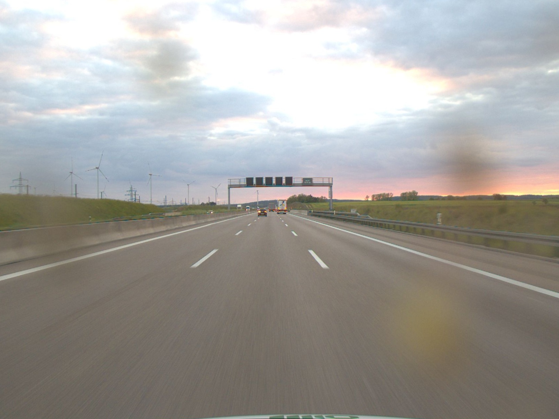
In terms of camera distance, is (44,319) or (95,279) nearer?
(44,319)

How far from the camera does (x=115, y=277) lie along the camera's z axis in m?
12.4

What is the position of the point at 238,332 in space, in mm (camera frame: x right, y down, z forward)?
(-505, 1444, 6973)

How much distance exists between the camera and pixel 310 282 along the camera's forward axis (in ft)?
38.7

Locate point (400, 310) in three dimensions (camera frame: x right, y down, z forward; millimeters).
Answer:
(1836, 1464, 8575)

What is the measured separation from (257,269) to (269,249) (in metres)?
6.82

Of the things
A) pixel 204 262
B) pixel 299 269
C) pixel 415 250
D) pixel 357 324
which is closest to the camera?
pixel 357 324

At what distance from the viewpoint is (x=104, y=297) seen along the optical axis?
9598mm

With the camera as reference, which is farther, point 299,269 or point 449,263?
point 449,263

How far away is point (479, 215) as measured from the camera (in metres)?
32.4

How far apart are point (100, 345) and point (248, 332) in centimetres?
177

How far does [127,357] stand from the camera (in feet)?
19.0

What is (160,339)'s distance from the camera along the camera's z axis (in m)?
6.55

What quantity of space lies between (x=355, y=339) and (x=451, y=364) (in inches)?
51.0

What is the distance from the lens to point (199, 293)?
10.2 metres

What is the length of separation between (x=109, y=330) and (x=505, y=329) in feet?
16.6

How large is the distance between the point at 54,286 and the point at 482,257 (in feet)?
43.1

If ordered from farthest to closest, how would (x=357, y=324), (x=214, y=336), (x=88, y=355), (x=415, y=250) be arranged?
(x=415, y=250), (x=357, y=324), (x=214, y=336), (x=88, y=355)

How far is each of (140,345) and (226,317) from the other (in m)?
1.85

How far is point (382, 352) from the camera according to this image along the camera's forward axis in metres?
5.95

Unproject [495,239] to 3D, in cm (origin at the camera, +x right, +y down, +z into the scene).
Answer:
(944, 125, 2453)

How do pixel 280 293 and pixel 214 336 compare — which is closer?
pixel 214 336

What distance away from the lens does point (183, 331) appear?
22.8ft
